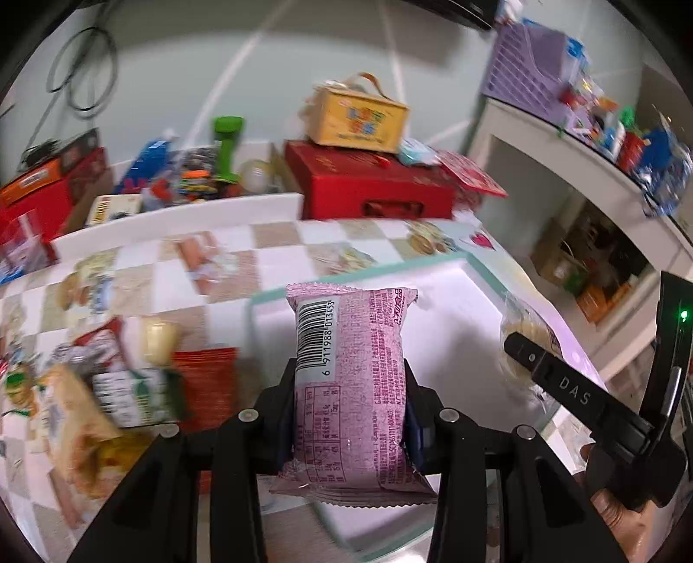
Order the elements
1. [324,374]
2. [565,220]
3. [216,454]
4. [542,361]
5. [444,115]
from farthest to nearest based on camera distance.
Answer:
[565,220] > [444,115] > [542,361] > [324,374] > [216,454]

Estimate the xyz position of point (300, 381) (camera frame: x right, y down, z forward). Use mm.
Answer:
(-16, 30, 90)

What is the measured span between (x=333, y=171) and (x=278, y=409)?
0.441 meters

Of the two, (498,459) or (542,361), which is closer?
(498,459)

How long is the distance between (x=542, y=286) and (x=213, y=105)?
176.6 centimetres

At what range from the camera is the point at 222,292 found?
25.8cm

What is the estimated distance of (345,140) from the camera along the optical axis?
1.695ft

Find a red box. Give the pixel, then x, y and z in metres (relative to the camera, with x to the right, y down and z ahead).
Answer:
[368, 186], at (0.043, -0.201, 0.451)

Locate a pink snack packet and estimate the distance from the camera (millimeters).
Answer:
[351,381], 85 millimeters

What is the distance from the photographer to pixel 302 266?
30.5 centimetres

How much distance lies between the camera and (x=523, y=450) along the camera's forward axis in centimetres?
5.5

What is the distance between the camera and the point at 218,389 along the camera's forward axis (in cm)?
18.3

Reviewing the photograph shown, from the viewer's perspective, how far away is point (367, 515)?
0.147m

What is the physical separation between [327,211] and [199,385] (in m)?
0.347

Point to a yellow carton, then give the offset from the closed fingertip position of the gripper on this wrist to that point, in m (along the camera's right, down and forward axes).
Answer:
(360, 117), offset (0.033, -0.426, 0.352)

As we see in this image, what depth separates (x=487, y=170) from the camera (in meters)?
0.857

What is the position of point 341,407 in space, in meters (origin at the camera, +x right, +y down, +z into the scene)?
(-0.001, 0.035, 0.081)

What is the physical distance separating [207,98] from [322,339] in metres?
0.618

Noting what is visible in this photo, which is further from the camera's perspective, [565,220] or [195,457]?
[565,220]

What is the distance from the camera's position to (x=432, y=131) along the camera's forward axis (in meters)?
0.657
